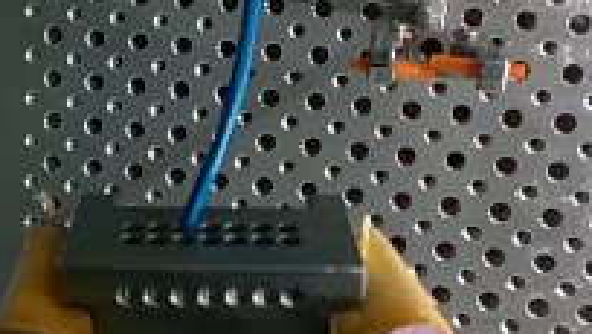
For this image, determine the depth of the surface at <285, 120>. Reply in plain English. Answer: About 0.382 meters from the camera.
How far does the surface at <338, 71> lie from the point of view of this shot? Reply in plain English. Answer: The depth is 0.373 meters.
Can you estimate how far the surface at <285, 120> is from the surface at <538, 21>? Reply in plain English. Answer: ~0.109 meters
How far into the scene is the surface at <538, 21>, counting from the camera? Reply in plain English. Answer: Approximately 0.360 meters.
